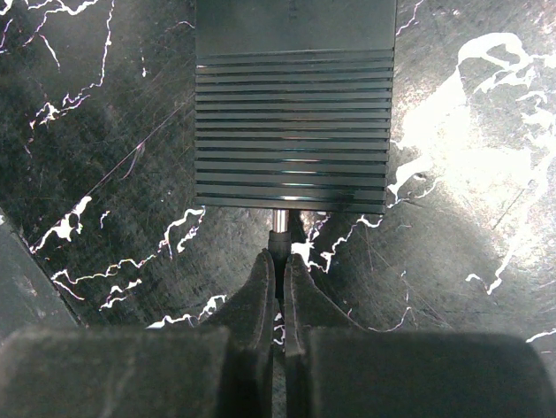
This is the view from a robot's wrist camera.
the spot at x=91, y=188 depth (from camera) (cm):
17.5
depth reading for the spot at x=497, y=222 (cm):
13.5
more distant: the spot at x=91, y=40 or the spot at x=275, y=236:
spot at x=91, y=40
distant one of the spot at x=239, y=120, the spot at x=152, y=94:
spot at x=152, y=94
